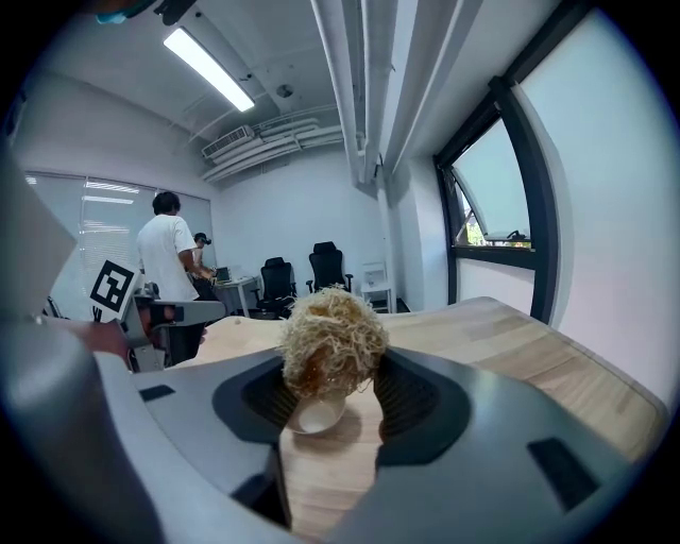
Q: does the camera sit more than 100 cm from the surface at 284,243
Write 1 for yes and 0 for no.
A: 1
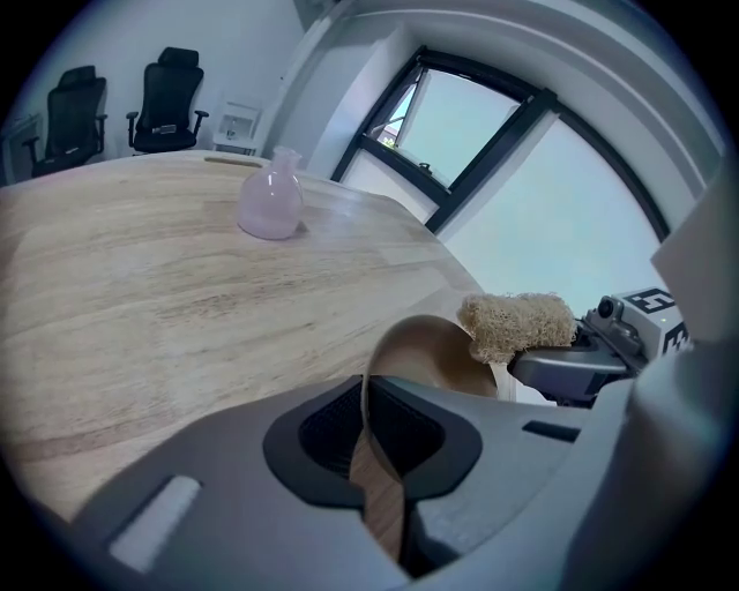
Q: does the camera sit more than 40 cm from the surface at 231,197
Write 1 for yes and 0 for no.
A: 0
